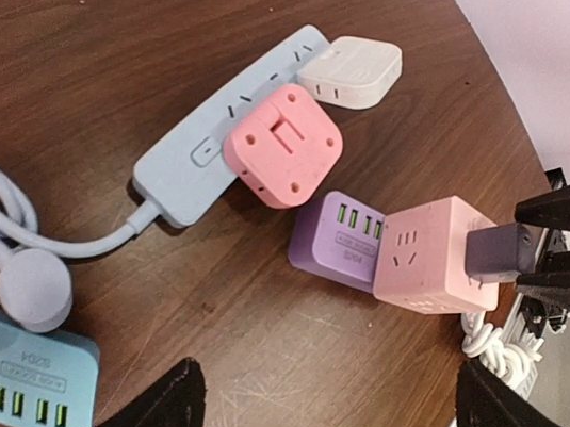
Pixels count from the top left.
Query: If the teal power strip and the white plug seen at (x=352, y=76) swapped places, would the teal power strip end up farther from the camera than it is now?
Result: Yes.
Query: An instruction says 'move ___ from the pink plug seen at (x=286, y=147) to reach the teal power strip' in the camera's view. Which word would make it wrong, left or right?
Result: Right.
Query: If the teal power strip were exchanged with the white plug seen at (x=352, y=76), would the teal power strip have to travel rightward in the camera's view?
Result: Yes.
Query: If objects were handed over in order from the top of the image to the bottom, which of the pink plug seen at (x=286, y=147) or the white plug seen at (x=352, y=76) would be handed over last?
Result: The pink plug.
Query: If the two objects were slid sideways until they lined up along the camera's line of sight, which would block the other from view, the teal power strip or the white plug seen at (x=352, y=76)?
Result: The teal power strip.
